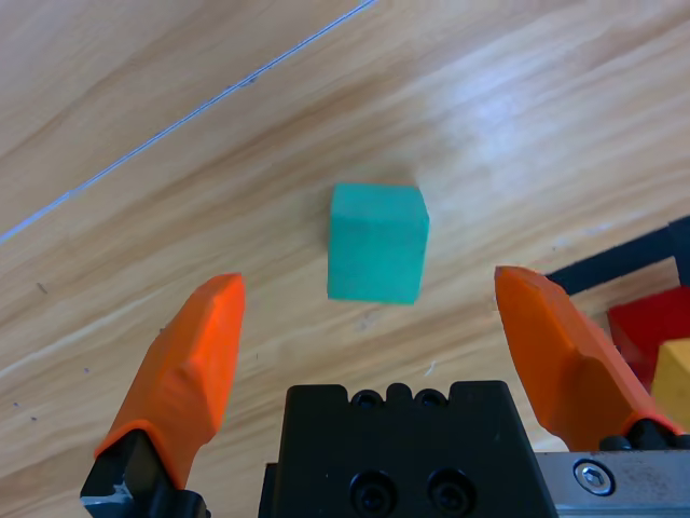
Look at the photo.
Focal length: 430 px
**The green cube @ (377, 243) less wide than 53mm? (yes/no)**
Yes.

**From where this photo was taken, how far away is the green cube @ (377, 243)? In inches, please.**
About 6.8in.

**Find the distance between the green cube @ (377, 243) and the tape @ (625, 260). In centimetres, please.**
13.8cm

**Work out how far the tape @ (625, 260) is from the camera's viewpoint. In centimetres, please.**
21.6cm from the camera.

